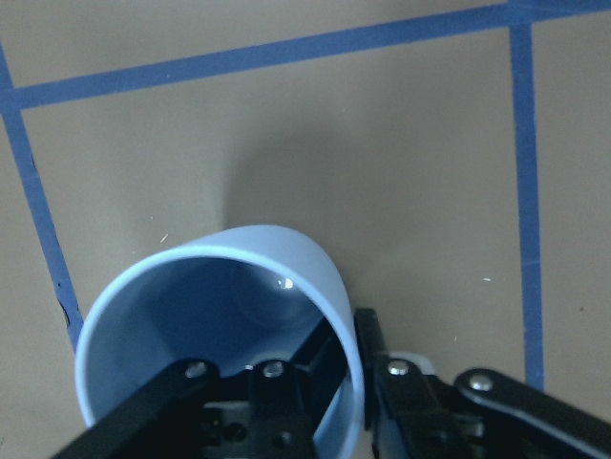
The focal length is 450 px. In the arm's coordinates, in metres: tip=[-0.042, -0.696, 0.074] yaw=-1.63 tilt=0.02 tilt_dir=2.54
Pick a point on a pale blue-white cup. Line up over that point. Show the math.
Pale blue-white cup: pixel (234, 298)
Spot straight below the gripper: (341, 288)
Error right in the image ≈ -0.053 m
Error up in the image ≈ -0.009 m
Image right, in the arm's axes = (cos(yaw), sin(yaw)) = (cos(-1.63), sin(-1.63)) = (-0.059, -0.998)
Image up, in the arm's axes = (-sin(yaw), cos(yaw)) = (0.998, -0.059)
Move = error right × image right + error up × image up = -0.053 × (-0.059, -0.998) + (-0.009) × (0.998, -0.059) = (-0.006, 0.053) m
New position = tip + move = (-0.042, -0.696) + (-0.006, 0.053) = (-0.048, -0.643) m
Distance to move = √((-0.006)² + 0.053²) = 0.053 m
Already lined up (within 0.02 m)? 0.053 ≥ 0.02, so no
